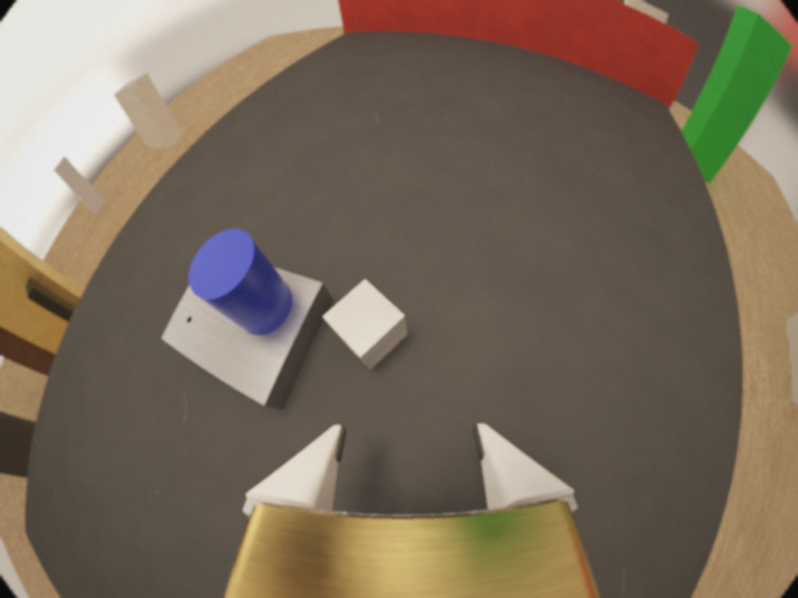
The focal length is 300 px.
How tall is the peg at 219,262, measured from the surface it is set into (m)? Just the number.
0.053
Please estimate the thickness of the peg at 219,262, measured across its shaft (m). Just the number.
0.042
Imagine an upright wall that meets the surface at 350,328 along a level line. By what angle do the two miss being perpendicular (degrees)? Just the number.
0
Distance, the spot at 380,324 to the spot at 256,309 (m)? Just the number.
0.068
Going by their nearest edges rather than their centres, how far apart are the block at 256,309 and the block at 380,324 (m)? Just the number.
0.014
